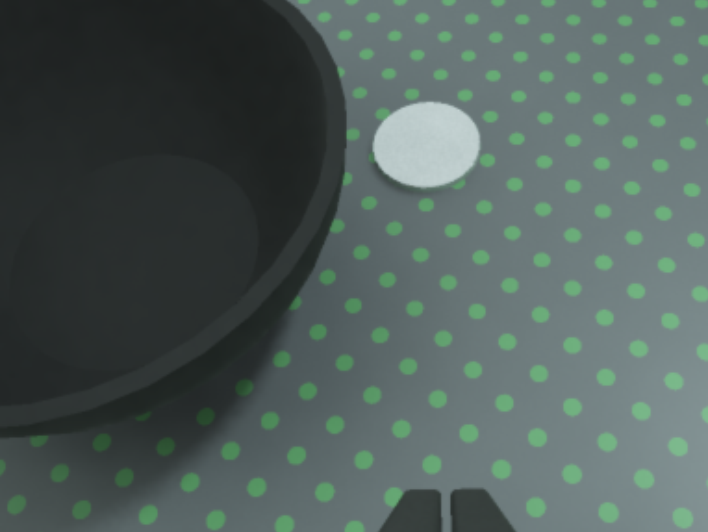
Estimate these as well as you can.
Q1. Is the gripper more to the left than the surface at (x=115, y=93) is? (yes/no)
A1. no

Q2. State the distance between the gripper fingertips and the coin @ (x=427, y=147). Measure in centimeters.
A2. 9.5

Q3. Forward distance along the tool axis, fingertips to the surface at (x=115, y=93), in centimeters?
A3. 9.2

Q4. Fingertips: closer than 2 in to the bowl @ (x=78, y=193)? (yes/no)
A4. no

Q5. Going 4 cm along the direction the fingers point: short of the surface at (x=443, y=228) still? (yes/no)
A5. yes

